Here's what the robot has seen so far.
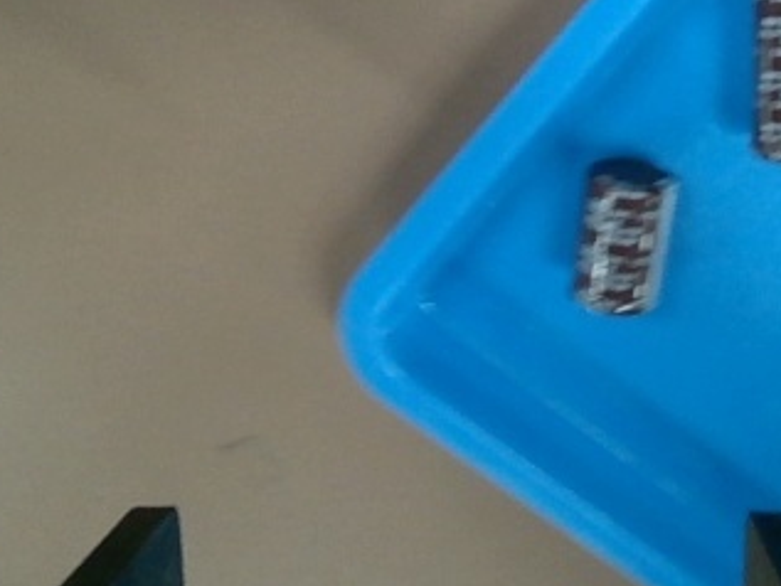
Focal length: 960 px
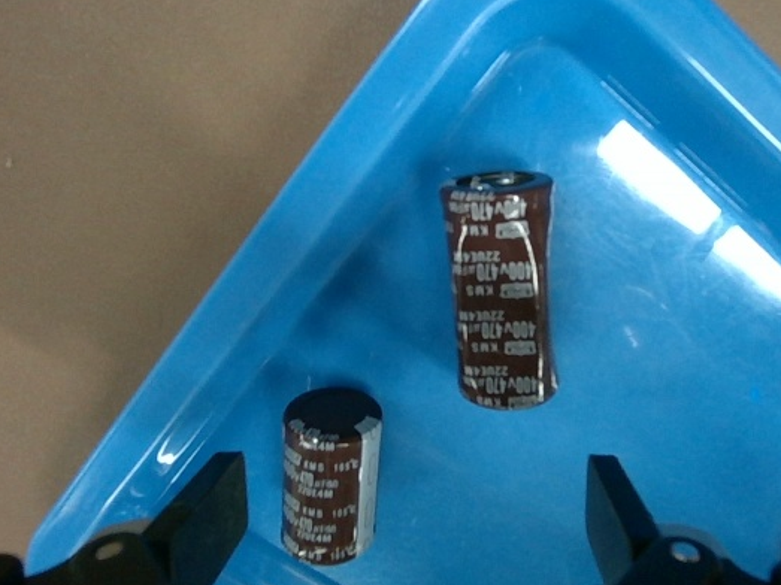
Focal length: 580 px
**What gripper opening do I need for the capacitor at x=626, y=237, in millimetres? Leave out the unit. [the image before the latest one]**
29

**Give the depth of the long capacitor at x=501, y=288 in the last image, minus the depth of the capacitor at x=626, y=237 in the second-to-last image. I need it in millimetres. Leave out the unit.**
-157

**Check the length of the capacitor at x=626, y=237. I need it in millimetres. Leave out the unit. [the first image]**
50

